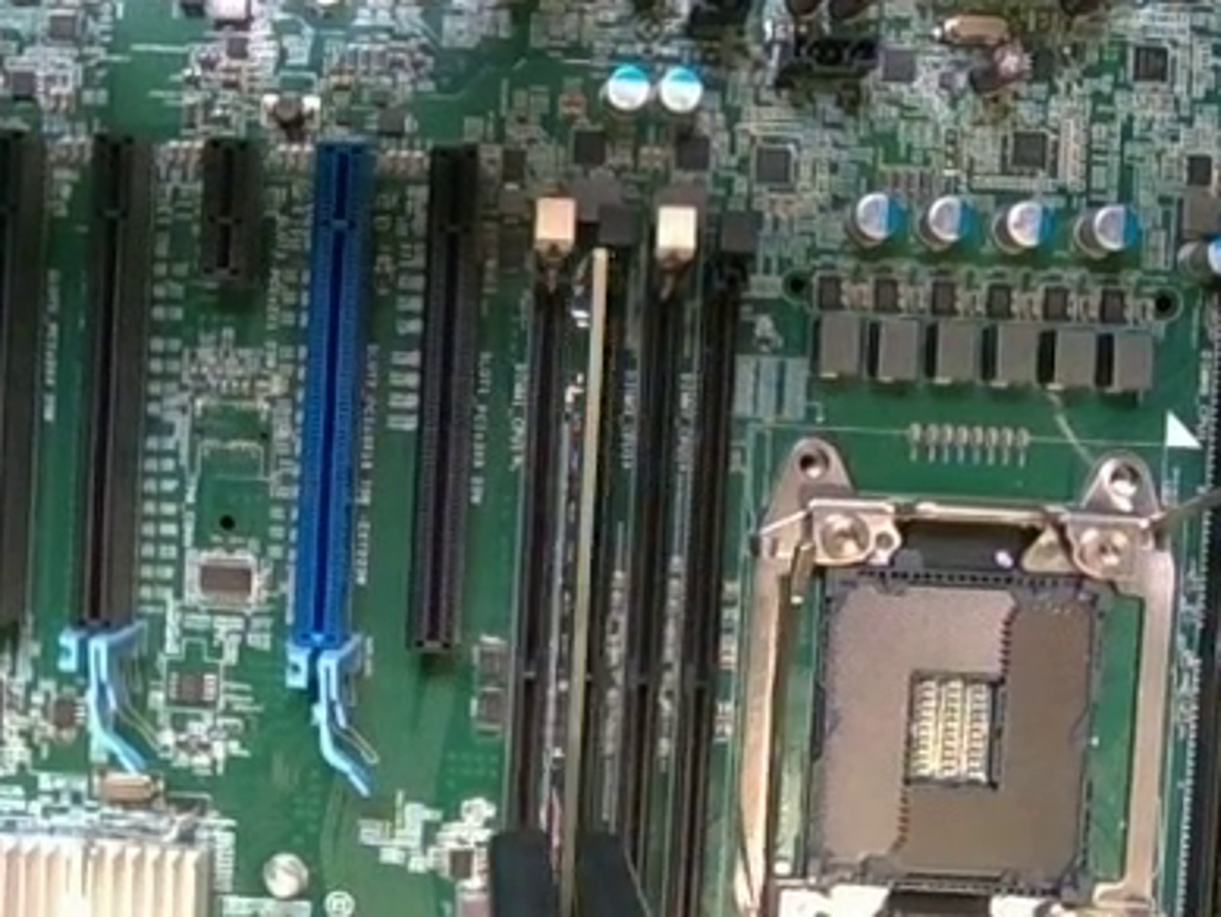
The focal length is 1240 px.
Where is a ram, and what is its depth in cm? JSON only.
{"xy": [588, 526], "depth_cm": 22.6}
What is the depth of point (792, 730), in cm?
22.6
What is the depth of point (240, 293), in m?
0.231
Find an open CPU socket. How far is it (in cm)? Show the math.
Location: (958, 714)
Edges: (741, 729), (1170, 755)
Span in the image = sqrt((1170 - 741)**2 + (755 - 729)**2) = 430 px
True span ~ 7.9 cm
Distance from the camera = focal length * true span / span in the image = 1240 * 7.9 / 430 = 22.8 cm
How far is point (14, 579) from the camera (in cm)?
22.9
